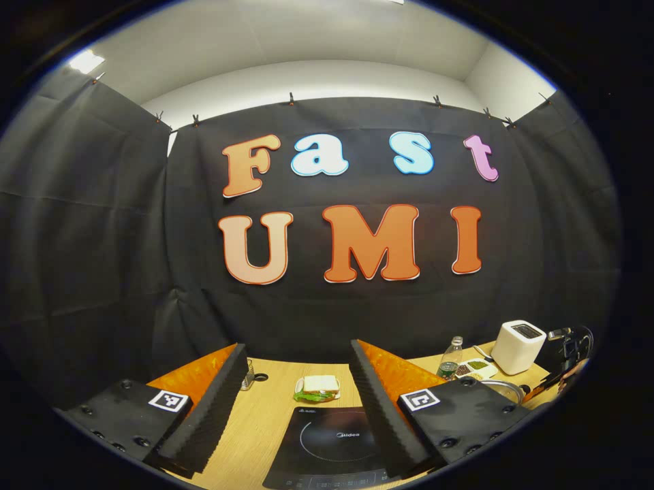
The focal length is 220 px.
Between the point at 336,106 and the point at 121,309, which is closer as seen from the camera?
the point at 121,309

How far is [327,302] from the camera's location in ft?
2.402

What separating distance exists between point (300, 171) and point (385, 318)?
682 mm

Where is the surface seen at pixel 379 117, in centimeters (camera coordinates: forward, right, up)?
(77.6, 25.6, 63.2)

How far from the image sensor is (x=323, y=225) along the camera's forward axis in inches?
29.04

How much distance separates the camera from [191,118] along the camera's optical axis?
0.901m

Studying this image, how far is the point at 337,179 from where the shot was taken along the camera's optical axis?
74.5cm

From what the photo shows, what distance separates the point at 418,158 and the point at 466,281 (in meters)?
0.557

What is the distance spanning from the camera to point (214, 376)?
0.276 ft

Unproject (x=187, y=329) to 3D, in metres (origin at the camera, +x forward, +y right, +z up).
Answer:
(0.714, -0.582, -0.421)

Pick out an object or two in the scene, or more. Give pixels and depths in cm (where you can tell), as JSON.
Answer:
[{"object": "cooktop", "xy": [334, 442]}, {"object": "sandwich", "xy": [318, 388], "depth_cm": 47.9}]

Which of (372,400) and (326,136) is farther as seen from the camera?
(326,136)

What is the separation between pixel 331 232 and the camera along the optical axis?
0.732 m

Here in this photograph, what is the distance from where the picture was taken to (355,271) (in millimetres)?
724

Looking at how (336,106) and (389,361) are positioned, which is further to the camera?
(336,106)

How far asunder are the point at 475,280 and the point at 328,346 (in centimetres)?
63.9

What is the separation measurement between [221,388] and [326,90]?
131.8 centimetres

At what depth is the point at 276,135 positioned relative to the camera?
797 mm
